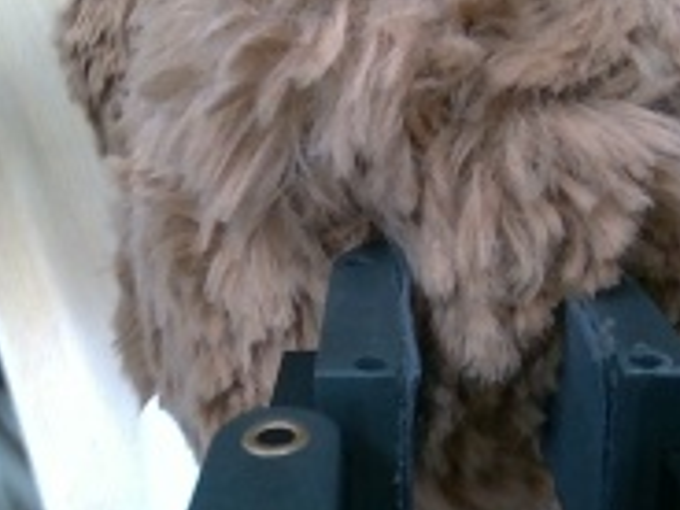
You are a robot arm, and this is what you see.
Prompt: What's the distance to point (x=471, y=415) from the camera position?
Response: 9.5 centimetres

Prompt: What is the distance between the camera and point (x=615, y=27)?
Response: 9.3 centimetres

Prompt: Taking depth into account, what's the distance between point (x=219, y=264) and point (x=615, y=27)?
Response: 5.7 centimetres

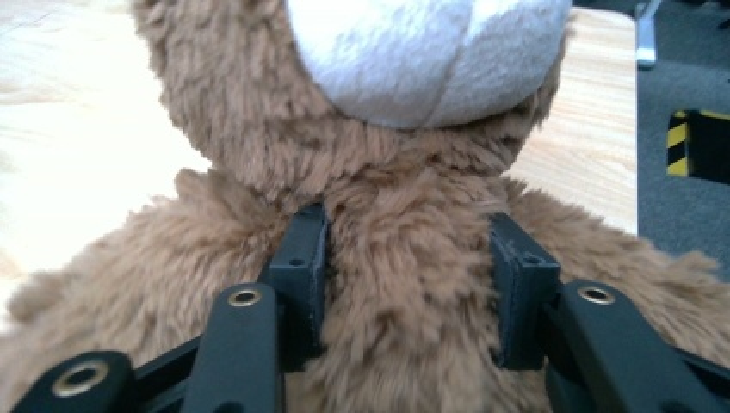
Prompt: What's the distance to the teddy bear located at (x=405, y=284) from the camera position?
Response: 8.0 centimetres

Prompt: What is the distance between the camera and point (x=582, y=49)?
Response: 36.1 centimetres

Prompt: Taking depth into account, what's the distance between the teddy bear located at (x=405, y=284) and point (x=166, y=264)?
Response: 5.9 centimetres

